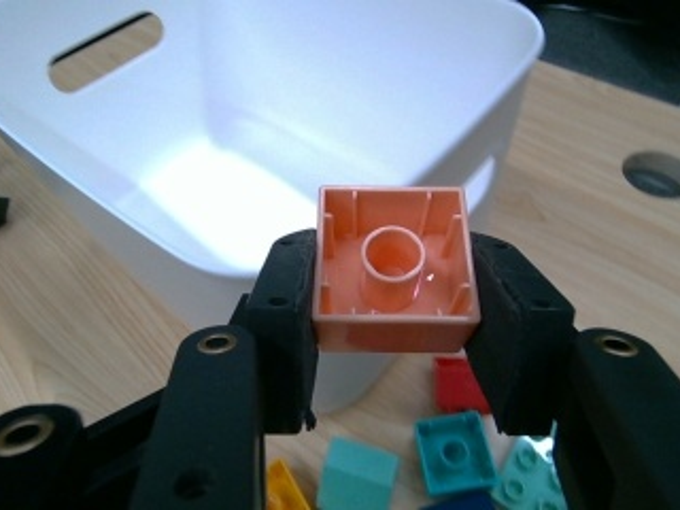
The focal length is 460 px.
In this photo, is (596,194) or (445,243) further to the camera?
(596,194)

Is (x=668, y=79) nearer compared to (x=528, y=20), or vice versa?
(x=528, y=20)

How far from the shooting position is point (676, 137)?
1.137 feet

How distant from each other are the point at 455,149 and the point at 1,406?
0.289 metres

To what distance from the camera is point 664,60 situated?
1.435m

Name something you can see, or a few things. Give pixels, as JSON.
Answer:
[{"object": "orange brick", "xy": [394, 268]}]

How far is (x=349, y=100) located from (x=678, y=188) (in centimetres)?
25.1

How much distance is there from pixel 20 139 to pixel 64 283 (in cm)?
17.5

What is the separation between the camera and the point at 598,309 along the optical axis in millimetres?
268

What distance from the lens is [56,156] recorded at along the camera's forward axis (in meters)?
0.297

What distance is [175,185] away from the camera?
0.357m

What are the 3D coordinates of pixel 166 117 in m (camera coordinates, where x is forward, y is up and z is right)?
(0.353, 0.104, -0.131)

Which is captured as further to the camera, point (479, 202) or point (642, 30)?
point (642, 30)

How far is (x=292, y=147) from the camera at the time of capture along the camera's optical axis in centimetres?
37.0

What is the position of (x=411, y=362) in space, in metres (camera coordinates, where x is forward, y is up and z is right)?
(0.259, -0.061, 0.040)

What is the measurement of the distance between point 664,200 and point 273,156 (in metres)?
0.285

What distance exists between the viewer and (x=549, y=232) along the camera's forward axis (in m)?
0.303

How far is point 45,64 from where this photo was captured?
277 millimetres
